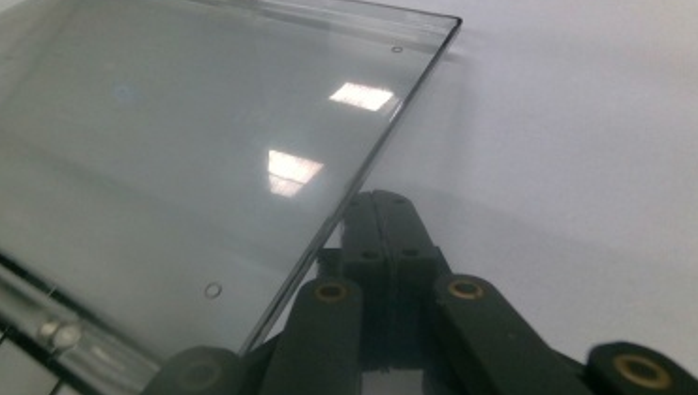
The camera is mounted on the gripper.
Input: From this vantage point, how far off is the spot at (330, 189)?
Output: 10.8 cm.
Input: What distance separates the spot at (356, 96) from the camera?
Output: 12.6 cm.
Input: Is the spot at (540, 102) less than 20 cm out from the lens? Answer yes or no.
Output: Yes.
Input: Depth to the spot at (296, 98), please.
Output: 13.4 cm.
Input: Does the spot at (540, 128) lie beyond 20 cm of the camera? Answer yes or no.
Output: No.
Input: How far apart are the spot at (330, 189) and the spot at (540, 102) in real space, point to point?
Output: 7.0 cm.
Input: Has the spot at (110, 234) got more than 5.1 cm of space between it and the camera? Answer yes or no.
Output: Yes.
